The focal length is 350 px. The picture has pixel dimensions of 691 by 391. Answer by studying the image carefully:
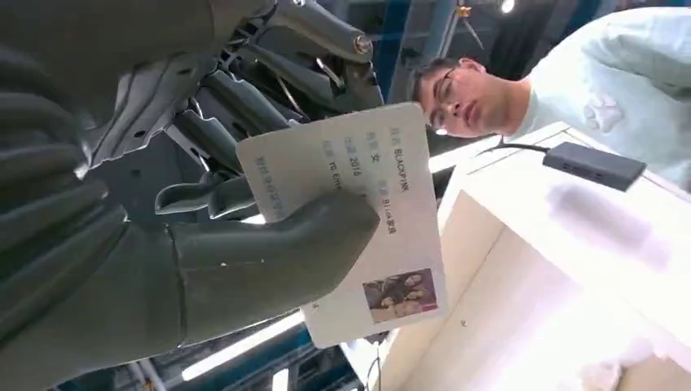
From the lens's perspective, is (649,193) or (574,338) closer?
(649,193)

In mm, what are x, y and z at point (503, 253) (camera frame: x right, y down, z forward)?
(245, 86, 567)

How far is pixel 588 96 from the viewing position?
62.2 centimetres

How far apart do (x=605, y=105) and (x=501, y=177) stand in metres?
0.415

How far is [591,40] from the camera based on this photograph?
0.614 metres

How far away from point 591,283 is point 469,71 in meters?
0.597

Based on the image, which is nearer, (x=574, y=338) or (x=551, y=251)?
(x=551, y=251)

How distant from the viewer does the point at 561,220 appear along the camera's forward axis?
1.008 ft

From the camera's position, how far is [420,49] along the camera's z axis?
246.0 centimetres

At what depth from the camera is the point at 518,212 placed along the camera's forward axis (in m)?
0.311

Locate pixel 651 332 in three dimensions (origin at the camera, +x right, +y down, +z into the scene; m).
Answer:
(0.211, 0.093, 0.246)

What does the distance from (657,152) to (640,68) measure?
0.463 feet

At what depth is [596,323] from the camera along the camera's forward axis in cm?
47.4

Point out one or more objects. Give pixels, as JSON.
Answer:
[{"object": "card", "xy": [405, 236]}]

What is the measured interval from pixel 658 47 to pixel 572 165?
16.74 inches

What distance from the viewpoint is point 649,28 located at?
54.7 cm

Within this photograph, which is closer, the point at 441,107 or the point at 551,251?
the point at 551,251

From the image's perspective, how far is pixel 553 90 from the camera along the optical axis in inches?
26.71
